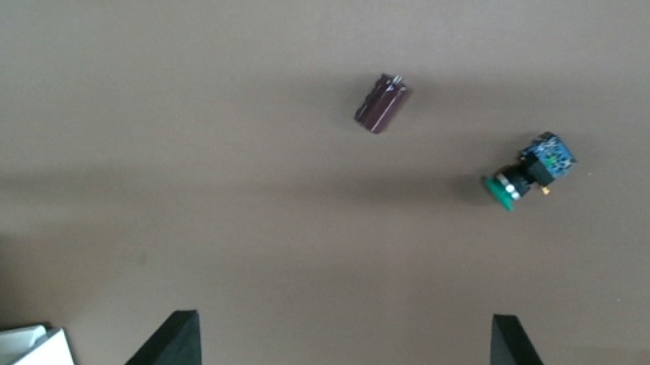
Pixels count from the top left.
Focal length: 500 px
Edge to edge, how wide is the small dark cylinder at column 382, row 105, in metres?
0.031 metres
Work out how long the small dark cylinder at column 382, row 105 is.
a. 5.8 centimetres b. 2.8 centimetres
a.
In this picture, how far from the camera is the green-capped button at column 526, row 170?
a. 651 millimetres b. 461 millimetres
b.
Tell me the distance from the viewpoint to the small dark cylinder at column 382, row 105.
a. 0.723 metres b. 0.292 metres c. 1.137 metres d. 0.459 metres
d.
